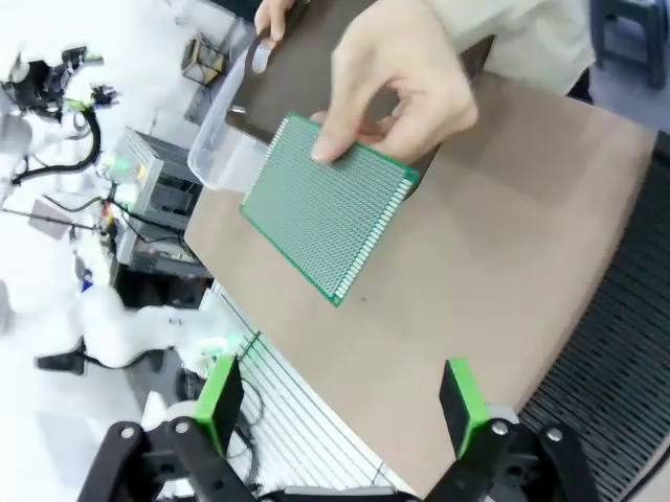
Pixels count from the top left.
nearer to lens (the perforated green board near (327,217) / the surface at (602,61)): The perforated green board near (327,217)
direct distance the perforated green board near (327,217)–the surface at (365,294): 37.9 cm
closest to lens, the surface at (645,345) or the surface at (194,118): The surface at (645,345)
